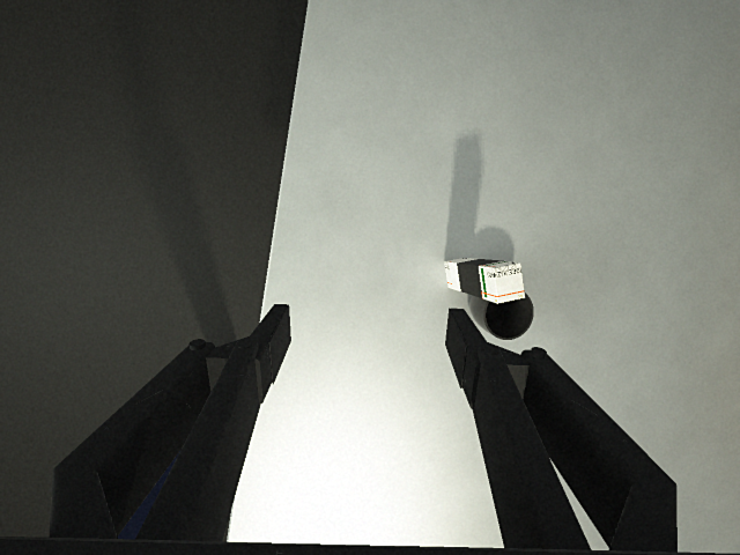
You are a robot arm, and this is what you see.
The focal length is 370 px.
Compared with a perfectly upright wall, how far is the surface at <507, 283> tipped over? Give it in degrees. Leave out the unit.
90
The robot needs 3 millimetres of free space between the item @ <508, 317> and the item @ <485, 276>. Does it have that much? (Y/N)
Y
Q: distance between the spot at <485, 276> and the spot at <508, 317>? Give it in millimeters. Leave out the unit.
110
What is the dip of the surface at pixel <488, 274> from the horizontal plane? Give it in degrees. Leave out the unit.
89
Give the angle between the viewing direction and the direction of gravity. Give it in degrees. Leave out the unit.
10
